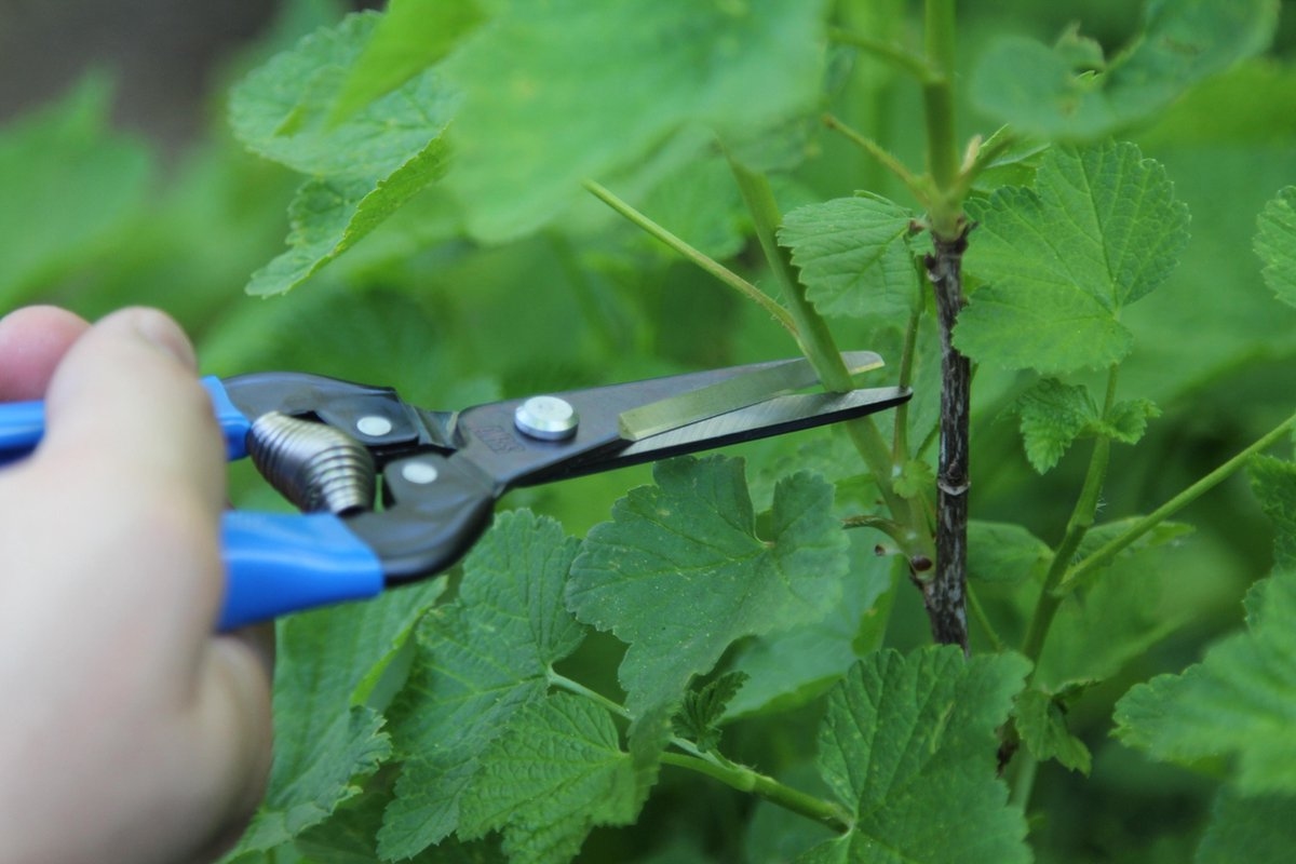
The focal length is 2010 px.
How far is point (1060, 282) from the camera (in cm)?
33.7
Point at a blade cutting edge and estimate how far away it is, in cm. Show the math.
Pixel: (731, 395)
Opposite edges: (620, 427), (876, 354)
Size in pixels = sqrt((876 - 620)**2 + (427 - 354)**2) = 266 px
True size ~ 4.6 cm
Depth = focal length * true size / size in pixels = 2010 * 4.6 / 266 = 34.8 cm
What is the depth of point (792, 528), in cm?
33.0
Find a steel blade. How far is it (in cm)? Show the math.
Pixel: (763, 421)
Opposite edges: (607, 460), (909, 390)
Size in pixels = sqrt((909 - 607)**2 + (460 - 390)**2) = 310 px
True size ~ 5.3 cm
Depth = focal length * true size / size in pixels = 2010 * 5.3 / 310 = 34.4 cm
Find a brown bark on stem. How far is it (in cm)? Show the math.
Pixel: (950, 453)
Opposite edges: (950, 239), (950, 643)
Size in pixels = 643 - 239 = 404 px
True size ~ 6.6 cm
Depth = focal length * true size / size in pixels = 2010 * 6.6 / 404 = 32.8 cm
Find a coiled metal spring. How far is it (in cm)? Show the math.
Pixel: (312, 463)
Opposite edges: (251, 430), (372, 496)
Size in pixels = sqrt((372 - 251)**2 + (496 - 430)**2) = 138 px
True size ~ 2.2 cm
Depth = focal length * true size / size in pixels = 2010 * 2.2 / 138 = 32.0 cm
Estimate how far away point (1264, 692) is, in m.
0.290
